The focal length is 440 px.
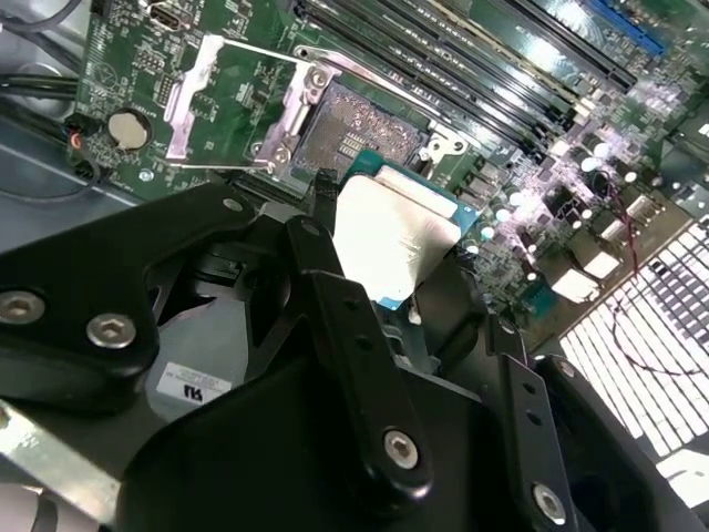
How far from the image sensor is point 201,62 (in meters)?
0.170

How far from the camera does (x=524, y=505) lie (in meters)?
0.063

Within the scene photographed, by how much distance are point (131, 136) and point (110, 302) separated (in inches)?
7.97

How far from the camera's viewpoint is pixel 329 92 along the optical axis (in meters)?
0.220

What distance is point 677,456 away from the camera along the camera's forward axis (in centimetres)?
17.8

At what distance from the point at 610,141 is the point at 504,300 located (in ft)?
0.389

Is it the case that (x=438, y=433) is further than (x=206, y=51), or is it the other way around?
(x=206, y=51)

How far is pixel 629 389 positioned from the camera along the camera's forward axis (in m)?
0.217

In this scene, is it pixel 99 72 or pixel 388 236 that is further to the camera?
pixel 99 72

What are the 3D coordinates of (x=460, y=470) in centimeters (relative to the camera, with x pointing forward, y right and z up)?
(7.1, 1.8, -3.4)

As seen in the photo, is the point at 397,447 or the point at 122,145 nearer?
the point at 397,447

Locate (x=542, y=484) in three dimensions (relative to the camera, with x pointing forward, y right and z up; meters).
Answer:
(0.068, 0.030, -0.034)

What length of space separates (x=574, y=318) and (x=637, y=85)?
13.2cm

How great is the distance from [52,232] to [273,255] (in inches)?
6.76

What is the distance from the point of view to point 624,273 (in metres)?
0.248

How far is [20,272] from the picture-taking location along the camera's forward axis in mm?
62

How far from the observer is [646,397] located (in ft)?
0.681

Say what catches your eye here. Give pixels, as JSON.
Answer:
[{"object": "cpu cover", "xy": [192, 95]}]
